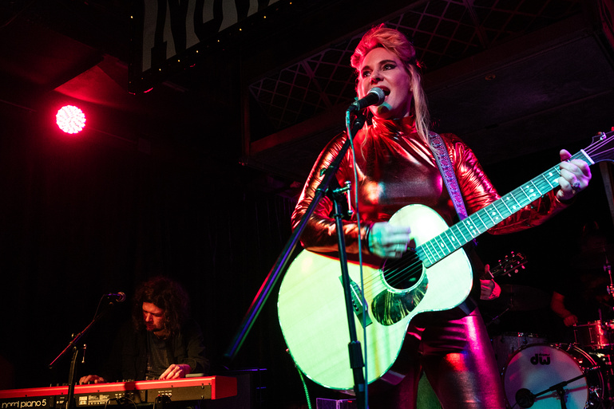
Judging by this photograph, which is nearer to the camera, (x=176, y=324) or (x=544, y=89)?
(x=544, y=89)

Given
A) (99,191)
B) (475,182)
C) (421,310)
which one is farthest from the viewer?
(99,191)

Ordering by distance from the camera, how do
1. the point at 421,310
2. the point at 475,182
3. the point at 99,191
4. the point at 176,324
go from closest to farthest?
the point at 421,310, the point at 475,182, the point at 176,324, the point at 99,191

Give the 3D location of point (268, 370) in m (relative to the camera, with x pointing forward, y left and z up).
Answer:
(6.94, 0.52, -2.29)

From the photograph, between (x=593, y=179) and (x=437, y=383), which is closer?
(x=437, y=383)

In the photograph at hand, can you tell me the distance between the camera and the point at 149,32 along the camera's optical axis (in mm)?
3373

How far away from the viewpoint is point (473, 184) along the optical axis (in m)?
2.12

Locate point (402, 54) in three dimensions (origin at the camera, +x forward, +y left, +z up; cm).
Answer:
(235, -45, 69)

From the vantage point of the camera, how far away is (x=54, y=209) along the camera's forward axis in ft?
17.6

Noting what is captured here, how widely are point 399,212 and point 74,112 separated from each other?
14.3ft

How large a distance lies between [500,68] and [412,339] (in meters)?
2.39

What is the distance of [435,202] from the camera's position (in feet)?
6.66

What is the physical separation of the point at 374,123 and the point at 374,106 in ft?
0.51

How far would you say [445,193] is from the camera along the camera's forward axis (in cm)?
205

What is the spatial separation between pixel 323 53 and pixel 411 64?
5.83 feet

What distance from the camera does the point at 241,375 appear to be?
531 cm

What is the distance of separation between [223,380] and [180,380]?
29 cm

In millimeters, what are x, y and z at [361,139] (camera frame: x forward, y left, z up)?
(2309, -250, 292)

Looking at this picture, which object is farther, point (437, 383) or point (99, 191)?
point (99, 191)

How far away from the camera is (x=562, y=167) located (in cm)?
181

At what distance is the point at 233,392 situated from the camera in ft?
12.1

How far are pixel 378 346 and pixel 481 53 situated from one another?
252 cm

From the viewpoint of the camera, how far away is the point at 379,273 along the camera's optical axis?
189cm
